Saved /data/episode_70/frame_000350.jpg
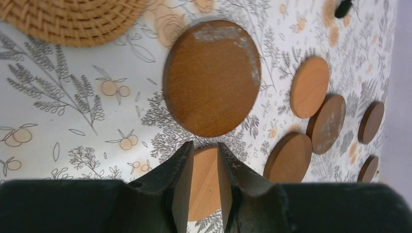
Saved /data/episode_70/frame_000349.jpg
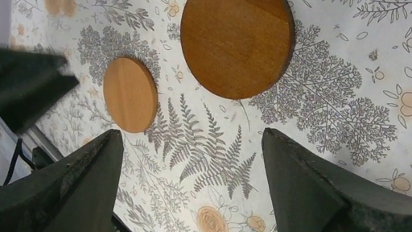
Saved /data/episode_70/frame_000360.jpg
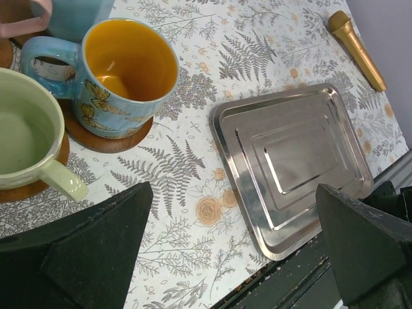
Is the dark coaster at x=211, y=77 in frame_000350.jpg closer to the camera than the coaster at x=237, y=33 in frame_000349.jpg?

yes

